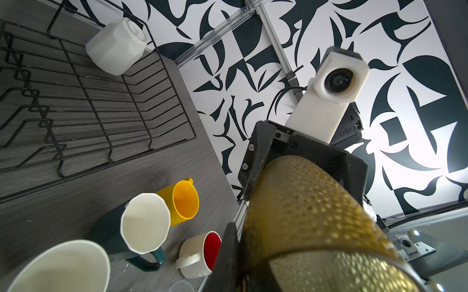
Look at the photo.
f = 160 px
Input: Could you tell me how long the white faceted mug at [116, 47] is in the real world? Answer in inches.
Output: 5.0 inches
Input: What's the distance from my viewpoint to the white faceted mug at [116, 47]? Answer in inches.
Output: 14.0 inches
Input: If I'm looking through this camera, how far away is the rack? Answer in inches.
Output: 13.0 inches
Input: I'd like the distance from the camera to the yellow mug at [179, 195]. Answer in inches.
Output: 16.2 inches
